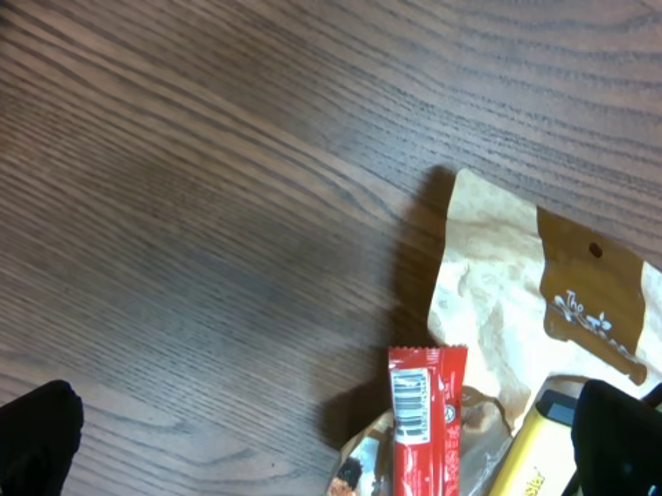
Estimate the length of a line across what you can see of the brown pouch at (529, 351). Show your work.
True size ≈ 10.4 cm
Edge pixels: (491, 432), (587, 229)
Size in the image = √((587 − 491)² + (432 − 229)²) = 225 px
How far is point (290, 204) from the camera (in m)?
0.22
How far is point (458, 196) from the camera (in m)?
0.19
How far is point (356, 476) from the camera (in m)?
0.21
